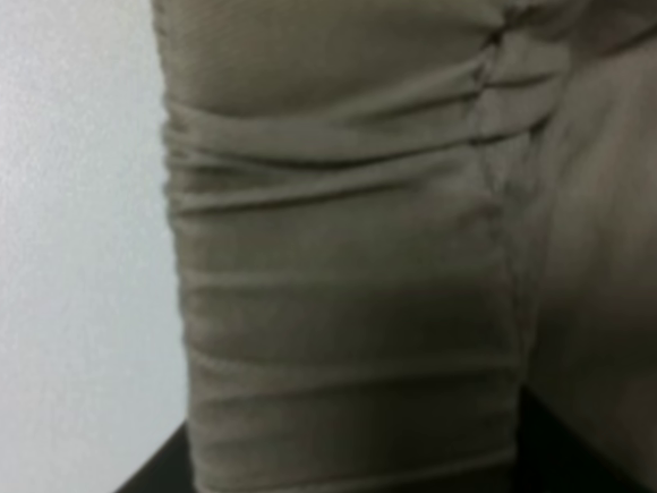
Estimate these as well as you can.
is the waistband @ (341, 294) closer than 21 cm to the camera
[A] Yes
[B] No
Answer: [A] Yes
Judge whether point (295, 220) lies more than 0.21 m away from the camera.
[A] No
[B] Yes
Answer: [A] No
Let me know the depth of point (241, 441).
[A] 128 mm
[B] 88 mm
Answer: [B] 88 mm
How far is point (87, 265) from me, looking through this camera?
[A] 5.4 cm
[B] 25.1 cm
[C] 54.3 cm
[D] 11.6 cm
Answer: [D] 11.6 cm
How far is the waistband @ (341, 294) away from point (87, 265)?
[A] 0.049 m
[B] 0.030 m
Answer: [A] 0.049 m
